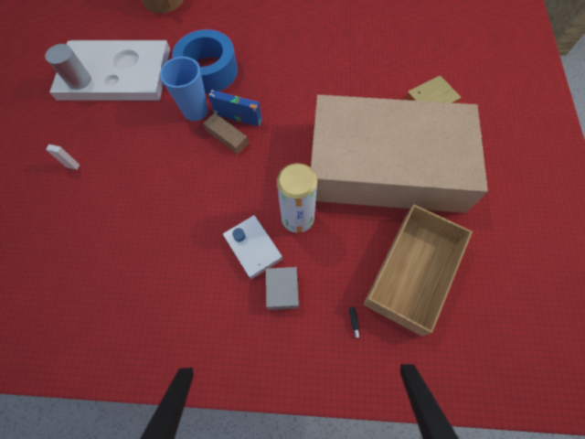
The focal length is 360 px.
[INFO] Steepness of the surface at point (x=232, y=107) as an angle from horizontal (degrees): 89
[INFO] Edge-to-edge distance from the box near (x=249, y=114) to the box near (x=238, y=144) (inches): 0.4
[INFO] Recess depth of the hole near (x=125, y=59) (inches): 0.4
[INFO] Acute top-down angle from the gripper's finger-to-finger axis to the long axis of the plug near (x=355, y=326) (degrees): 84
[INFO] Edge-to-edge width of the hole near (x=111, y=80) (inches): 1.1
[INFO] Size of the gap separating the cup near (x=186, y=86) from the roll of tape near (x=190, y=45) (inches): 0.6
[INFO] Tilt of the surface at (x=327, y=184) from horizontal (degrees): 89
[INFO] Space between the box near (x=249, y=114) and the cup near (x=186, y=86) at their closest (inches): 0.4
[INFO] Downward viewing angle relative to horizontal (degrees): 67
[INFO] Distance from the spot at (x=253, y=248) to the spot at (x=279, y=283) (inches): 2.8
